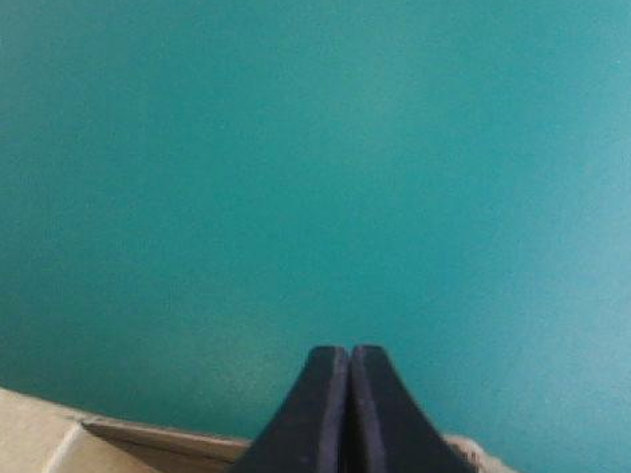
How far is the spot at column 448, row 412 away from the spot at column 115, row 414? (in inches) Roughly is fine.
8 in

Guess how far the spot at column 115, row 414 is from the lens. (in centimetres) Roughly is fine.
39 cm

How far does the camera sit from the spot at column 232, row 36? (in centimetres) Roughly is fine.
45 cm

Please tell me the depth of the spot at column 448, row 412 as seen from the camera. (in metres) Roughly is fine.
0.32 m

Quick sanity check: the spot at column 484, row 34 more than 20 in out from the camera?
no

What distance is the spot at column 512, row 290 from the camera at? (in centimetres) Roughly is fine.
32 cm

